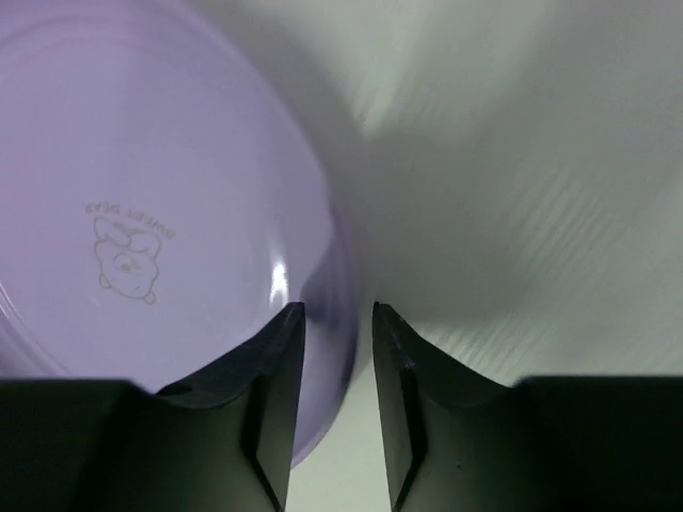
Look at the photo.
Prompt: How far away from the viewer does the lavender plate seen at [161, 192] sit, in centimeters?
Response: 14.6

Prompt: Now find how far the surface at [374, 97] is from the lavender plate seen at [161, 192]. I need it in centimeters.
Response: 8.0

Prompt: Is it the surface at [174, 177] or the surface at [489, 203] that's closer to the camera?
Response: surface at [489, 203]

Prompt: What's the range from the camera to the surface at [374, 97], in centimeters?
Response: 12.0

